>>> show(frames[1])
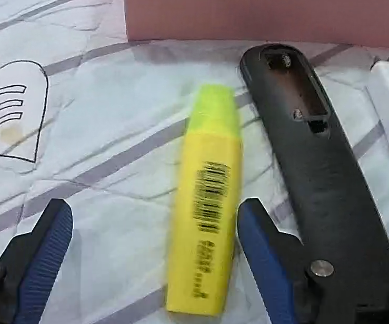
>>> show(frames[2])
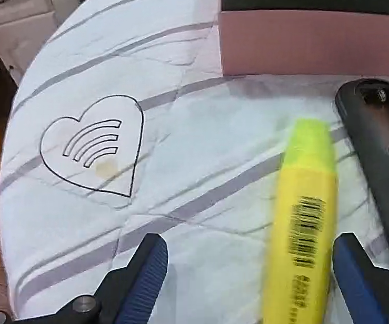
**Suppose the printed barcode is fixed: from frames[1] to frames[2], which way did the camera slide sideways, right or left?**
left

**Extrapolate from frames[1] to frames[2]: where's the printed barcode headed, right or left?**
right

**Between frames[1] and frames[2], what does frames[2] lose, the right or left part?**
right

